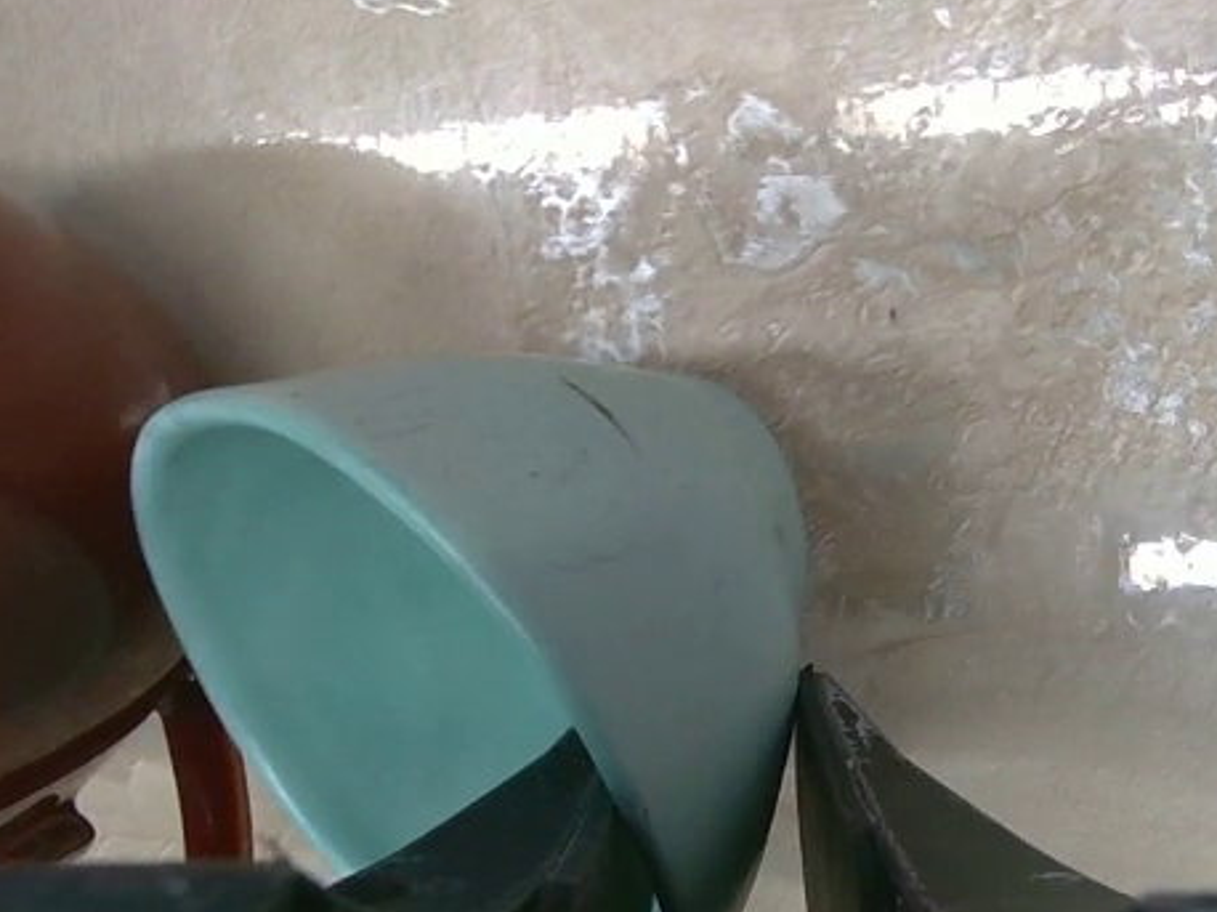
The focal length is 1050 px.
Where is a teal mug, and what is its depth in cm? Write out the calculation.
Pixel: (346, 554)
Edges: (188, 651), (787, 725)
Size in pixels = √((787 - 188)² + (725 - 651)²) = 604 px
Physical size ≈ 8.0 cm
Distance from the camera = focal length × physical size / size in pixels = 1050 × 8.0 / 604 = 13.9 cm
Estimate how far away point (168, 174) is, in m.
0.18
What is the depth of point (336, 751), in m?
0.15
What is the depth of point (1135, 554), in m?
0.16
